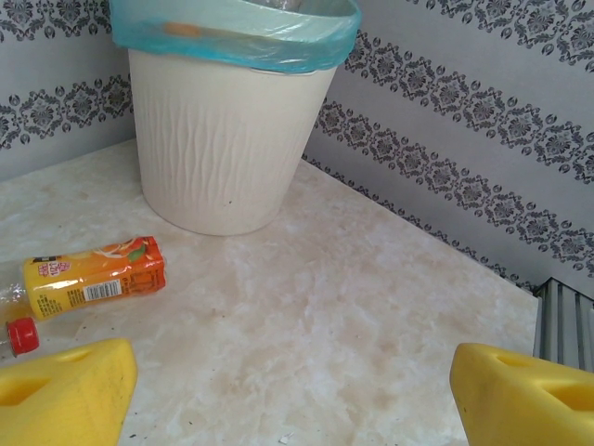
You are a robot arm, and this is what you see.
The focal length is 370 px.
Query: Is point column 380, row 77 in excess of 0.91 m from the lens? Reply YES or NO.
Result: NO
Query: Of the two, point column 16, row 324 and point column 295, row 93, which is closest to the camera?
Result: point column 16, row 324
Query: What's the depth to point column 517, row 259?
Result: approximately 0.66 m
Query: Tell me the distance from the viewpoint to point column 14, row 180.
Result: approximately 0.49 m
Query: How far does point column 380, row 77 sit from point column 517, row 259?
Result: approximately 0.41 m
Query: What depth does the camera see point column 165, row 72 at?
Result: approximately 0.36 m
